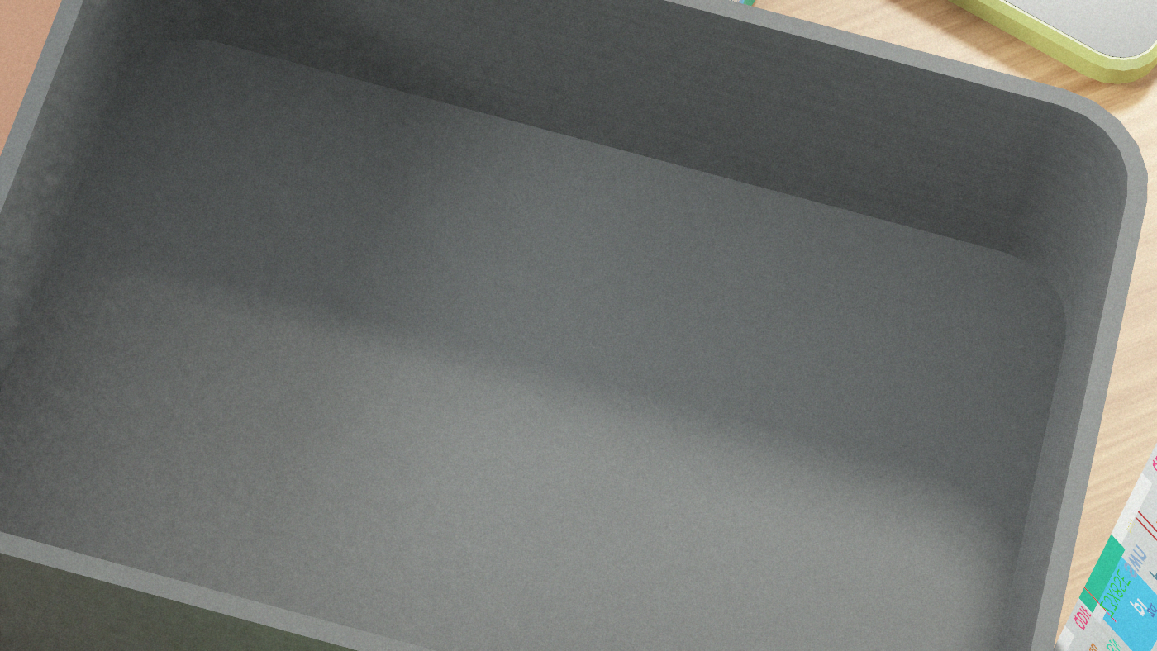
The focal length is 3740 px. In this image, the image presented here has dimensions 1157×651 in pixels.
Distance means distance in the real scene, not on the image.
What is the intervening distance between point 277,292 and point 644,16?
0.288ft

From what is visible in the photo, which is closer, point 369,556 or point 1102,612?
point 1102,612

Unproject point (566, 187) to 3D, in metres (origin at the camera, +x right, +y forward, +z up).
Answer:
(-0.002, 0.724, 0.027)

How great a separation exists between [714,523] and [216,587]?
92 mm

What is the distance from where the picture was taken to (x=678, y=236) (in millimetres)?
721

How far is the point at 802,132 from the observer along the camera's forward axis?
0.71 meters

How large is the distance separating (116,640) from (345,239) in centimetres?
11.0

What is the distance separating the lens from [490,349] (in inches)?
27.77

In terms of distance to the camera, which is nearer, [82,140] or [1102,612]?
[1102,612]

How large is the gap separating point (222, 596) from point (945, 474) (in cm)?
15.4

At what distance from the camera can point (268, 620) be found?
616mm

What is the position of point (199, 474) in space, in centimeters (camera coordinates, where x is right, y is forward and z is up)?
(-7.0, 68.7, -2.7)

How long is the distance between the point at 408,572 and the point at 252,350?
54 mm

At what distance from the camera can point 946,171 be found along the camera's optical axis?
707mm

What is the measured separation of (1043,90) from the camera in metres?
0.68

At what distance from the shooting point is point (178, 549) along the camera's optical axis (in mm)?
680

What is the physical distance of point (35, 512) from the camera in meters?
0.68

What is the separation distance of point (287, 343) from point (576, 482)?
6.1cm

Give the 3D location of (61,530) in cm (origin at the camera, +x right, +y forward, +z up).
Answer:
(-9.4, 67.9, -3.7)

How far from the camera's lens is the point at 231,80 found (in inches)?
28.69
